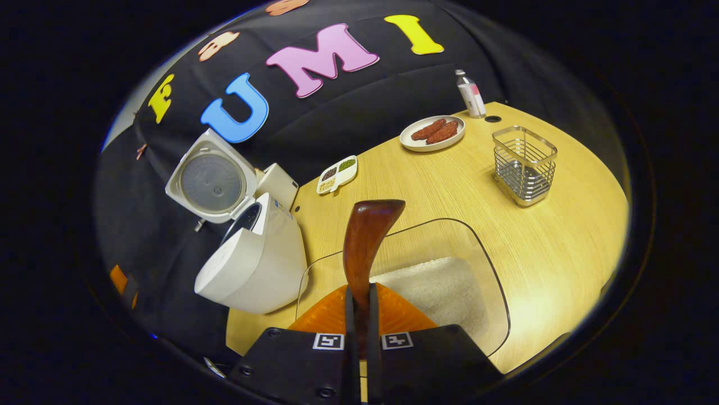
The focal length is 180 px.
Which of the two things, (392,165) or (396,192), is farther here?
(392,165)

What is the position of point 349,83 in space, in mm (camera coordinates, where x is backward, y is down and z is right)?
(-515, -514, -38)

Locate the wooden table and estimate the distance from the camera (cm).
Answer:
[449,197], 29.1 cm

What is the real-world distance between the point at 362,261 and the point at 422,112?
72.6 centimetres

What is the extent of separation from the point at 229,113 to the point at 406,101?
0.74m

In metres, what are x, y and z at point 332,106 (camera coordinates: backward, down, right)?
(-0.576, -0.432, -0.103)

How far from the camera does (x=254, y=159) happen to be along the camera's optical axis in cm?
68.8

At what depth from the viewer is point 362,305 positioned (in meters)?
0.11

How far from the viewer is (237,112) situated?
0.52 meters

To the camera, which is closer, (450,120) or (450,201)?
(450,201)

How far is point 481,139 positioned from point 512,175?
19.7cm

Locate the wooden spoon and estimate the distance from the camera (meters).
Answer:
(368, 236), 0.097 meters

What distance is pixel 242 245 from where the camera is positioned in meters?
0.21

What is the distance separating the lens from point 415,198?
337 millimetres

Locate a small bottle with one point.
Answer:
(470,94)

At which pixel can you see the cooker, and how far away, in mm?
(253, 264), 214 mm

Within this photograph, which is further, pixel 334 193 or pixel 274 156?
pixel 274 156

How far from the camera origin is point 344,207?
44.8cm

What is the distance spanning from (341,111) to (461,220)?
0.60 meters

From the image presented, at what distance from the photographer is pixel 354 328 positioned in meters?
0.08

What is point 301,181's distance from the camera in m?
0.81

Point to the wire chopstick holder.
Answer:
[524, 163]
